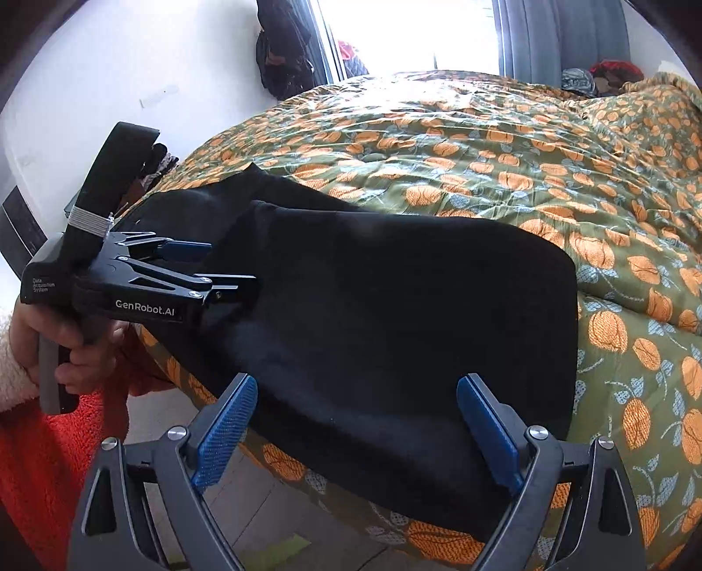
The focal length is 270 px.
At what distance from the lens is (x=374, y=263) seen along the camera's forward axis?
15.5 cm

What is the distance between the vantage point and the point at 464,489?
3.18 inches

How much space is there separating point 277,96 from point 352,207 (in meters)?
2.79

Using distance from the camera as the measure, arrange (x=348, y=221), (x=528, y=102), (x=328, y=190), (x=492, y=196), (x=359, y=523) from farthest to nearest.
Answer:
(x=528, y=102) > (x=328, y=190) > (x=492, y=196) > (x=348, y=221) > (x=359, y=523)

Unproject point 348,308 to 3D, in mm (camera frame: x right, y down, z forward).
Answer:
(-4, 4, 152)

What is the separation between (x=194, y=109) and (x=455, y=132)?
224.0cm

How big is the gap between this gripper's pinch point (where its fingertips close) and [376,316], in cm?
3.5

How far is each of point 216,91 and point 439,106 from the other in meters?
2.15

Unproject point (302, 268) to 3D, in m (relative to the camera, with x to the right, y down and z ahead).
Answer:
(-0.035, -0.023, 0.178)

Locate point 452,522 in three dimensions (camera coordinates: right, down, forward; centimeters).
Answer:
(4.0, 9.0, 7.8)

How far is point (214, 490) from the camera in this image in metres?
0.51

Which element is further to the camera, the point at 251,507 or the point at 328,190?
the point at 251,507

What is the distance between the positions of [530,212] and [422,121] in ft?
1.05

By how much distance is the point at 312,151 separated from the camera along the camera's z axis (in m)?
0.42

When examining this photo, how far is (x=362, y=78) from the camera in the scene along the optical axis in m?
1.25

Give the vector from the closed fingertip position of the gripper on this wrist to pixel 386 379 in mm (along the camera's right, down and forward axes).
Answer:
(14, 0, -5)

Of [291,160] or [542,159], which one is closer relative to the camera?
[542,159]

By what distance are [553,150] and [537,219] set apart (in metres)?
0.25

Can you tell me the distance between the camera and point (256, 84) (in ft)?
6.00

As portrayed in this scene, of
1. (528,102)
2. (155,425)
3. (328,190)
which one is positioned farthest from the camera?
(155,425)

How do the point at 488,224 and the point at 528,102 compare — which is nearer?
the point at 488,224

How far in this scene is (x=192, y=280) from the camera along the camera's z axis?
0.461 feet

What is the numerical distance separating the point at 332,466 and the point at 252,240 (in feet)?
0.59

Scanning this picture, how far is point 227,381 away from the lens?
148 mm

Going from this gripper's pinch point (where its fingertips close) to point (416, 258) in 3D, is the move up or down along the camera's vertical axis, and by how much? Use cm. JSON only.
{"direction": "up", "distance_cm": 6.1}

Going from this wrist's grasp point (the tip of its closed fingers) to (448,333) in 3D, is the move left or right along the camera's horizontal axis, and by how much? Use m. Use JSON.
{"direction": "right", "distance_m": 0.045}

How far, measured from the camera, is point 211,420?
0.07m
